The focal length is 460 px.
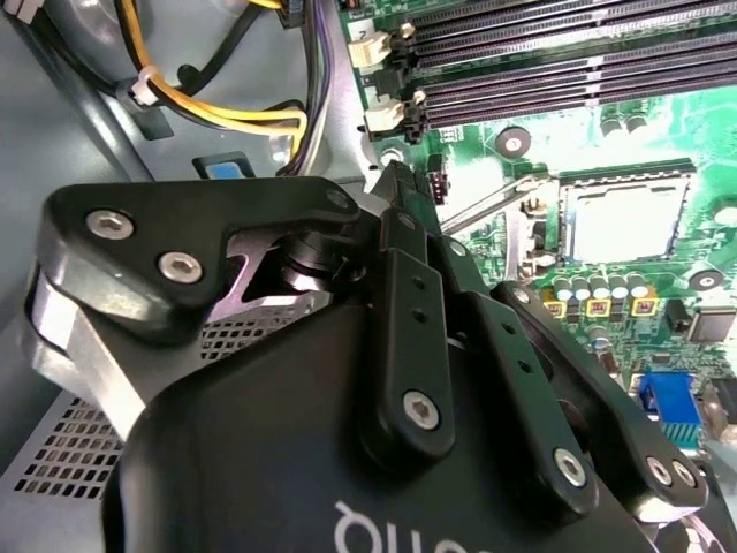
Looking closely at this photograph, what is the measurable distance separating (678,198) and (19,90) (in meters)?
0.23

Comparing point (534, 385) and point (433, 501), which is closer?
point (433, 501)

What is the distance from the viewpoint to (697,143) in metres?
0.15

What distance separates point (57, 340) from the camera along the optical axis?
0.255 ft

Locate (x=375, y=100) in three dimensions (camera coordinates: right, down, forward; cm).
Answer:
(0.3, -6.0, 15.8)

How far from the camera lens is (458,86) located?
0.14 m

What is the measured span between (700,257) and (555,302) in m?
0.06

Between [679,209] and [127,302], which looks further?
[679,209]

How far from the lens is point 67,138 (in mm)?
170

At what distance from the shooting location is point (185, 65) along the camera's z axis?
0.17 m

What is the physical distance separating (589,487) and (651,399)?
0.20 m

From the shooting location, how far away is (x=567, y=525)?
70mm

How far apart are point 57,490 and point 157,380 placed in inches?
3.41

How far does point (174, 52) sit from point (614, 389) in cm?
18.1

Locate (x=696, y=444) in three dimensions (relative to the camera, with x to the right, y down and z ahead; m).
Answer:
(0.165, 0.085, 0.226)

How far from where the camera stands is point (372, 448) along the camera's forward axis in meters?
0.07

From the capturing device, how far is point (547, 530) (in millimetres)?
69

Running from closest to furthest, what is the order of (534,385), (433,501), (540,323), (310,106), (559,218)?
(433,501), (534,385), (540,323), (310,106), (559,218)

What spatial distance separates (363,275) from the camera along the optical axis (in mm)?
117

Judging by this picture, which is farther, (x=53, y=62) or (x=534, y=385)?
(x=53, y=62)

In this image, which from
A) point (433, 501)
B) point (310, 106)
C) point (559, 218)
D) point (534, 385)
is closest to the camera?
point (433, 501)

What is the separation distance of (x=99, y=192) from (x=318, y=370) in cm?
4.8

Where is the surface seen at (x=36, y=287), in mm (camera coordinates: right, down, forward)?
(-55, 2, 75)
